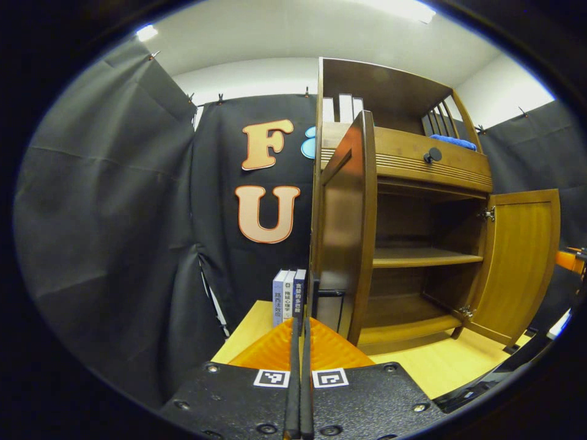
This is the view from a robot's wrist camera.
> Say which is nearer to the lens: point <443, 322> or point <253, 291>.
Going with point <443, 322>.
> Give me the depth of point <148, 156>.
That's 59.3 cm.
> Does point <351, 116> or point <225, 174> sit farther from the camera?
The more distant is point <225, 174>.
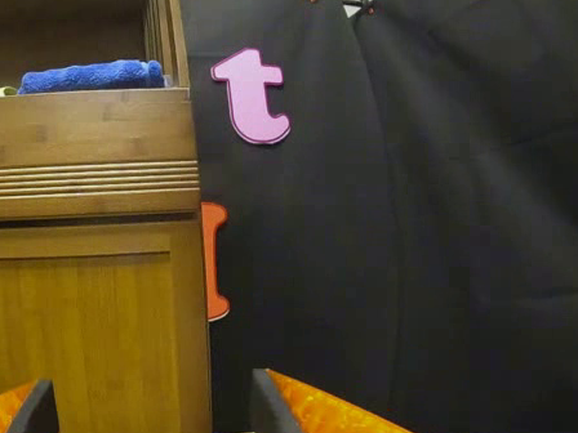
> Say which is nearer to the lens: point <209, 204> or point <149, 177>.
Going with point <149, 177>.
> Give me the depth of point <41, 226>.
That's 36.4 cm.
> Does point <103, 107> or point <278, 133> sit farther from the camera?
The more distant is point <278, 133>.
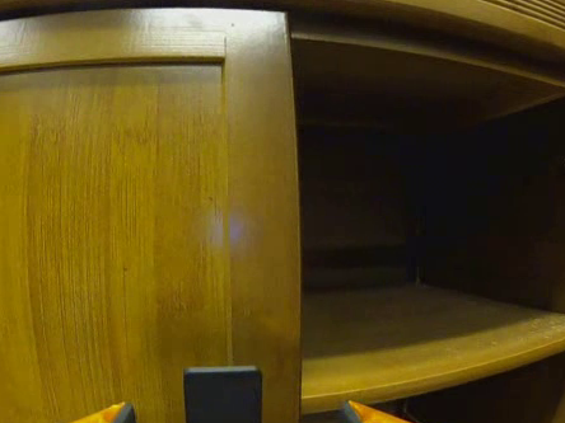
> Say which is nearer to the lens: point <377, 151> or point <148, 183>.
Going with point <148, 183>.
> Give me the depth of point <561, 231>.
That's 31.6 cm.
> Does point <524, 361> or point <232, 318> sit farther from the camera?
The more distant is point <524, 361>.
